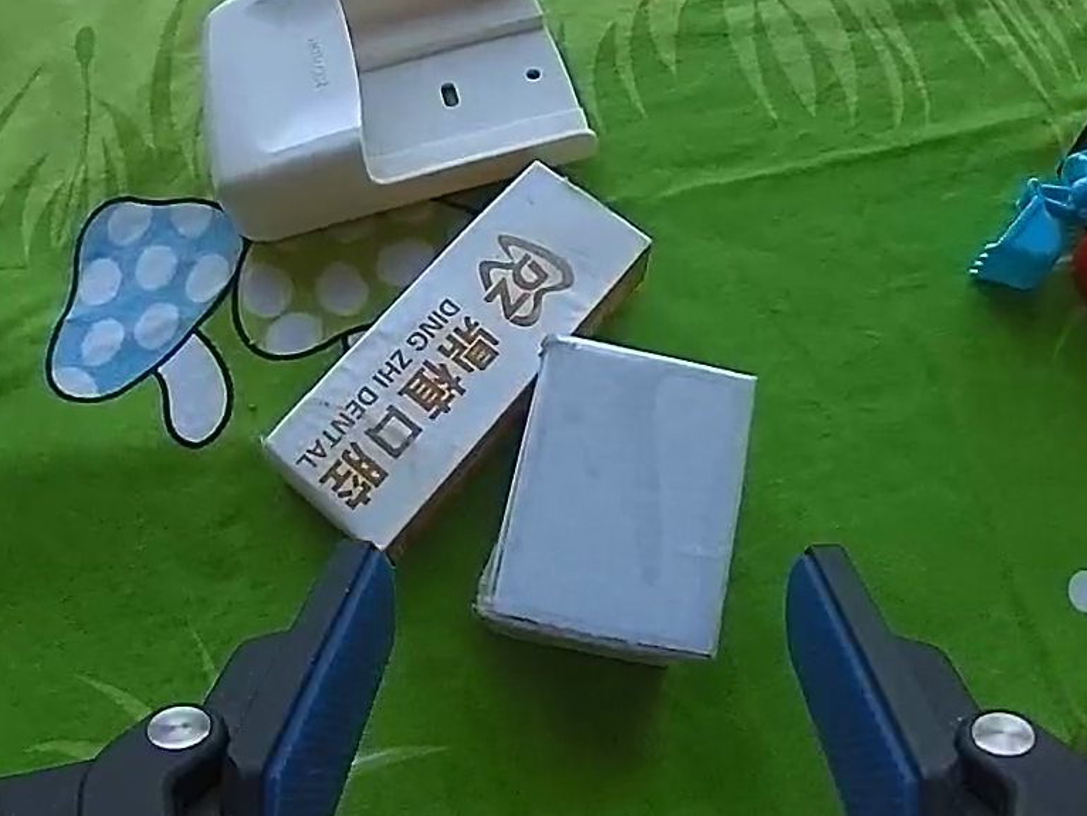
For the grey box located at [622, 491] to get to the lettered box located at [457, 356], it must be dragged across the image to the left.
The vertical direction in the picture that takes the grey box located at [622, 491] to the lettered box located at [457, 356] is up.
